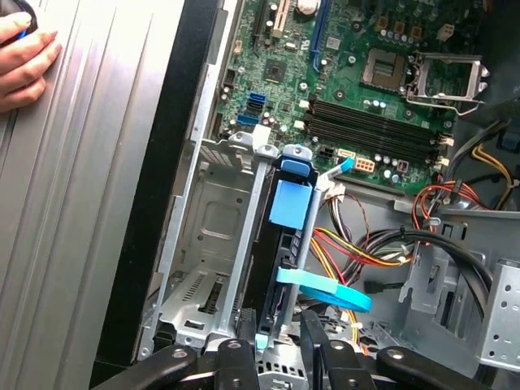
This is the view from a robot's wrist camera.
Give me the depth of the processor chip at column 383, row 72.
33.5 cm.
Width across the processor chip at column 383, row 72, please.
4.1 cm.
What's the straight distance from the processor chip at column 383, row 72 over to the motherboard at column 361, row 80?
2.7 cm.
Depth to the motherboard, please.
33.1 cm.
